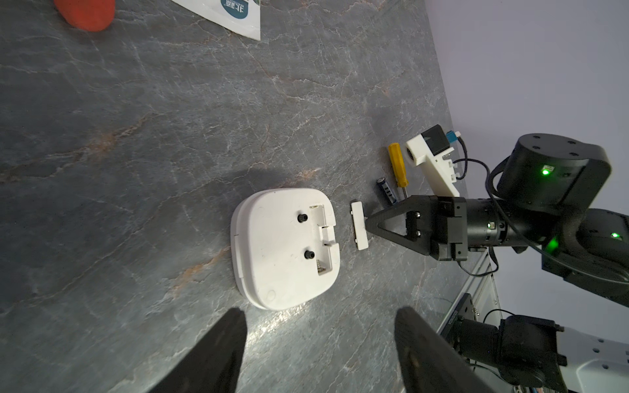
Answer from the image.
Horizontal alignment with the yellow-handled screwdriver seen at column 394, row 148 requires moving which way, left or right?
For alignment with the yellow-handled screwdriver seen at column 394, row 148, the direction of travel is right.
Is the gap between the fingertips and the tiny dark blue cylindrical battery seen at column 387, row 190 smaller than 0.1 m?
no
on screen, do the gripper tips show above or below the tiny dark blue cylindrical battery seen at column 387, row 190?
In the frame, the gripper tips are below the tiny dark blue cylindrical battery seen at column 387, row 190.
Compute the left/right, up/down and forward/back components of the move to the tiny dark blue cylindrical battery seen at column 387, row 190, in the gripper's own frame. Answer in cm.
The fingertips will meet the tiny dark blue cylindrical battery seen at column 387, row 190 after a gripper-frame move of 10.3 cm to the right, 5.4 cm down and 22.9 cm forward.
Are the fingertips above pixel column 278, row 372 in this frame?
Yes.
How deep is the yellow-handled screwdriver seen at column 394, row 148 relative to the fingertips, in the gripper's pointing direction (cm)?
Counting only the direction the gripper points, the yellow-handled screwdriver seen at column 394, row 148 is ahead of the jaw tips by 27.5 cm.
